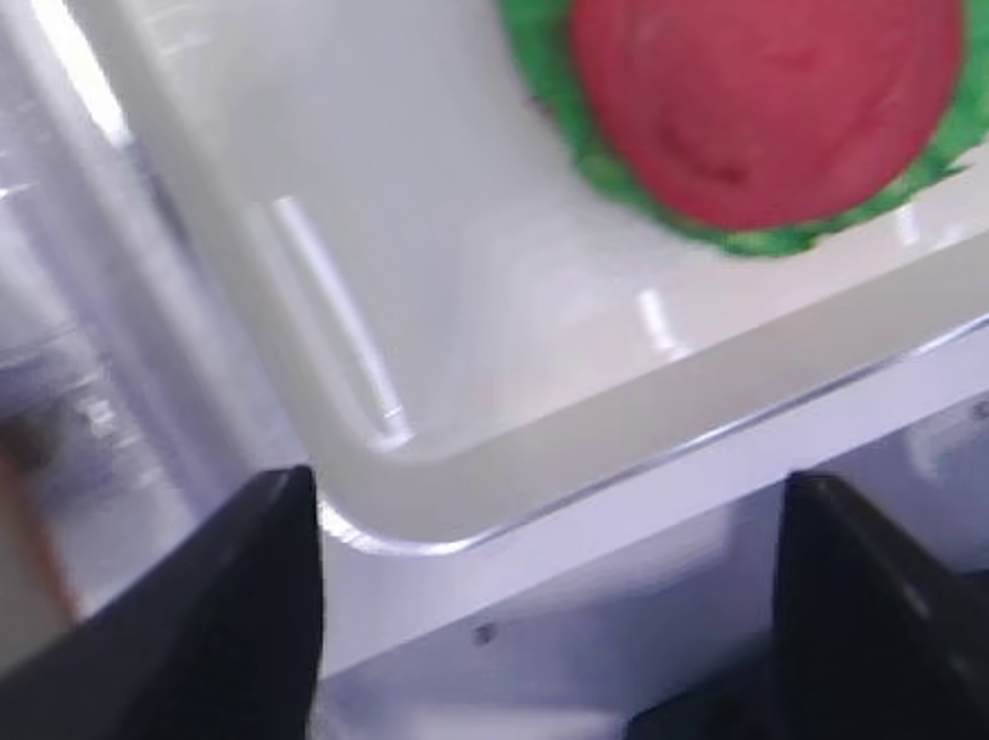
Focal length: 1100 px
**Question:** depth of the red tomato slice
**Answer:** That's 215 millimetres.

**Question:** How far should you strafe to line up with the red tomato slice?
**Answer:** Should be 44 millimetres right.

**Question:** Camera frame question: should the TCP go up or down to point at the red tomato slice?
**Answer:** Up, in its own frame.

